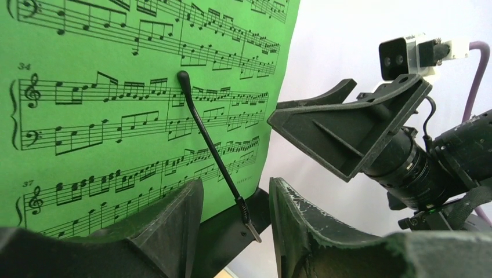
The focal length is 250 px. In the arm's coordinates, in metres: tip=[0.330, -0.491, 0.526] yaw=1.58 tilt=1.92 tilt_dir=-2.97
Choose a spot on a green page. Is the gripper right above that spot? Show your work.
Green page: at (103, 146)
Where the gripper would land: (206, 242)
Gap right in the image ≈ -0.065 m
Gap up in the image ≈ -0.031 m, ignoring height (the point only appears above the landing spot because of the viewpoint)
Image right, in the arm's axes = (cos(yaw), sin(yaw)) = (cos(1.58), sin(1.58)) = (-0.009, 1.000)
Image up, in the arm's axes = (-sin(yaw), cos(yaw)) = (-1.000, -0.009)
Move = gap right × image right + gap up × image up = -0.065 × (-0.009, 1.000) + (-0.031) × (-1.000, -0.009) = (0.032, -0.065) m
Goal = tip + move = (0.330, -0.491) + (0.032, -0.065) = (0.362, -0.556) m
Distance to move = √(0.032² + (-0.065)²) = 0.072 m
Lined up (within 0.02 m)? 0.072 ≥ 0.02, so no
